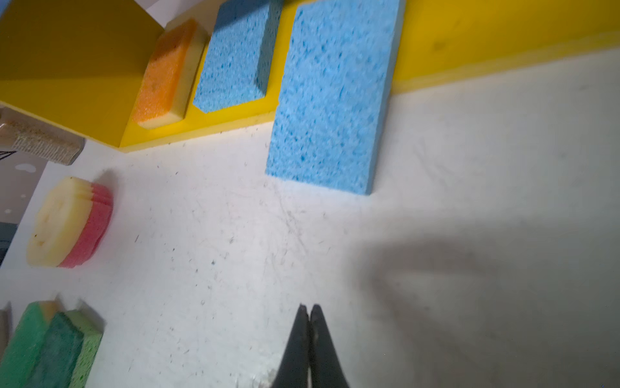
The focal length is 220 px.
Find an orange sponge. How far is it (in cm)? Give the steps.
Position in the image: (168, 73)
Edges: (153, 129), (189, 18)
Size in pixels = sqrt((189 - 153)^2 + (129 - 18)^2) = 117 px
Actual size ≈ 12.4 cm
Depth = focal length * actual size / size in pixels = 220 * 12.4 / 117 = 23.3 cm
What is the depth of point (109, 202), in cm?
27.6
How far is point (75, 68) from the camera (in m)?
0.254
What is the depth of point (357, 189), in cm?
12.8
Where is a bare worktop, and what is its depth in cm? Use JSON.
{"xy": [218, 235], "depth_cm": 18.2}
